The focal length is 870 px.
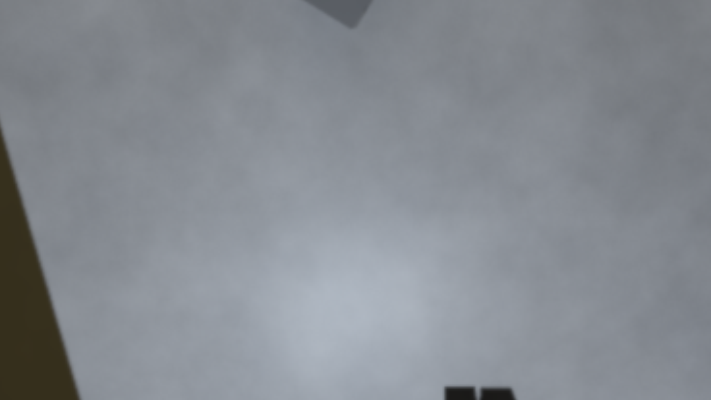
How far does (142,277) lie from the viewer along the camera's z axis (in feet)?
1.34

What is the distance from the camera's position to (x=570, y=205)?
389 mm

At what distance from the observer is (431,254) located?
398mm

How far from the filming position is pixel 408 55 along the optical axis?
378mm

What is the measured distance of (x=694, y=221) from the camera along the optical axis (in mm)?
387

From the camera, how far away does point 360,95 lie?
38.3 cm
